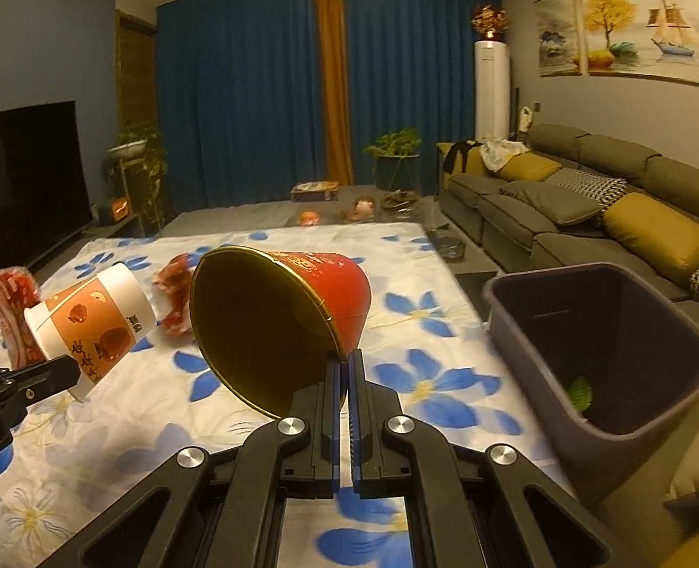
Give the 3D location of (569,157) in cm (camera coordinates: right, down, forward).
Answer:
(157.8, -89.6, 182.8)

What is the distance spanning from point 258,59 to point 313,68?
1.802 ft

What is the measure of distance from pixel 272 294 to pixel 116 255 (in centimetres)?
59.6

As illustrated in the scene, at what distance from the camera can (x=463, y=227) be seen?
2226mm

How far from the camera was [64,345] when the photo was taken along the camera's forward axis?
0.418 feet

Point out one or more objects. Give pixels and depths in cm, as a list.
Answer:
- flowered cloth (424,318): 35.2 cm
- sofa (530,218): 146.3 cm

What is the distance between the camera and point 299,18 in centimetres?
232.8

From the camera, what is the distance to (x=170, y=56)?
2330 mm

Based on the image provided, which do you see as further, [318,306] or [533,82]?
[533,82]

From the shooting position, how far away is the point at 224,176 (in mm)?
3034

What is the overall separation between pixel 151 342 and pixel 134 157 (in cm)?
214.7

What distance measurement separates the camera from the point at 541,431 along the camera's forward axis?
207mm

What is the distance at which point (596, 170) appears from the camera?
1.581 metres

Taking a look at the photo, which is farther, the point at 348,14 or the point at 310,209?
the point at 348,14

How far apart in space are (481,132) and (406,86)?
0.858 m

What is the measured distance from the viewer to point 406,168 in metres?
1.227

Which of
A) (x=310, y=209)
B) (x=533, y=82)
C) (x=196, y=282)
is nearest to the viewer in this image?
(x=196, y=282)

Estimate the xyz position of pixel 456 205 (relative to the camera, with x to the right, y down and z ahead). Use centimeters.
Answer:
(80.3, -59.1, 233.5)
